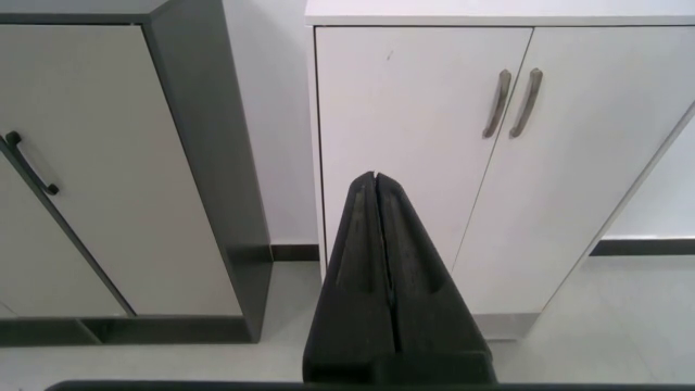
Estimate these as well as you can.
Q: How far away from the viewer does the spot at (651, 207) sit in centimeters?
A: 100.6 centimetres
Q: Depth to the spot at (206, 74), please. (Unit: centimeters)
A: 56.9 centimetres
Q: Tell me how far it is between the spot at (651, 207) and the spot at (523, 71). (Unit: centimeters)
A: 89.0 centimetres
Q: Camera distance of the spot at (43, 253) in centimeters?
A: 66.2 centimetres
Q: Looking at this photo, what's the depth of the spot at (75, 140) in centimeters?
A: 50.1 centimetres
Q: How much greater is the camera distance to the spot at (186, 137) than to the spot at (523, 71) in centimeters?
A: 7.0 centimetres
